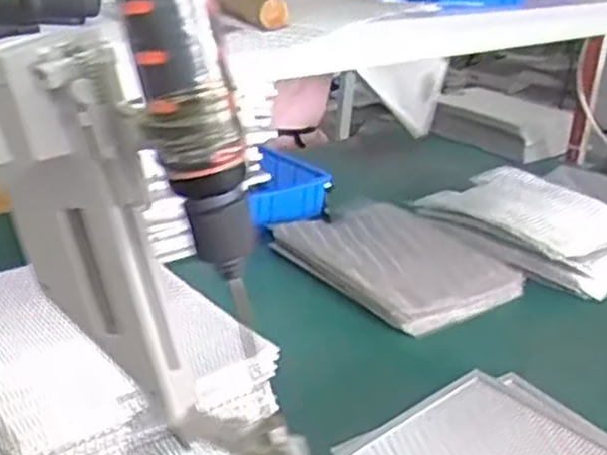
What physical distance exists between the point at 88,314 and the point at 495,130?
167.7 centimetres

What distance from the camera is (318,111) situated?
2.068 m

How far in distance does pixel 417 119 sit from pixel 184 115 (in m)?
1.584

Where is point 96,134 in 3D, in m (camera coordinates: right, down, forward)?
(-0.083, -0.037, 0.312)

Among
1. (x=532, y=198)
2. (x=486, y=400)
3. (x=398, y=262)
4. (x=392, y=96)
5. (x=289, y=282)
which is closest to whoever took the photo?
(x=486, y=400)

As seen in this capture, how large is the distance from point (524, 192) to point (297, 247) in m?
0.452

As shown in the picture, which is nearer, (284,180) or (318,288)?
(318,288)

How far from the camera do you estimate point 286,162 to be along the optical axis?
59.04 inches

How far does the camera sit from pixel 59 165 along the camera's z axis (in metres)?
0.315

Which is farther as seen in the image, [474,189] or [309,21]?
[474,189]

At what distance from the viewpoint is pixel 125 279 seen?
0.342 m

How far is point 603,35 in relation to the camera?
1.785 metres

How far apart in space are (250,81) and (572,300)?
0.630 meters

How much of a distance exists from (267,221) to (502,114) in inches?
31.07

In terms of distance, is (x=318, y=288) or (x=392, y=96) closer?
(x=318, y=288)

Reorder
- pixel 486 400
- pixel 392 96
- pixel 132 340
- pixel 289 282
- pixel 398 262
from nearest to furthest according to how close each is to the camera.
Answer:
1. pixel 132 340
2. pixel 486 400
3. pixel 289 282
4. pixel 398 262
5. pixel 392 96

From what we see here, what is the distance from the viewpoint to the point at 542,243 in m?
1.275

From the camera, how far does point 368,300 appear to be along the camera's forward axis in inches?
44.96

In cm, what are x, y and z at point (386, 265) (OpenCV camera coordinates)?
(12.9, 5.8, 122.4)

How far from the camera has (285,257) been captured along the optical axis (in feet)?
4.121

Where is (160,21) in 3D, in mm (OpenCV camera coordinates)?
(-51, -73, 274)

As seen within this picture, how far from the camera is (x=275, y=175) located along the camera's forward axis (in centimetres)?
150.8

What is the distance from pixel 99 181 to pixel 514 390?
699mm
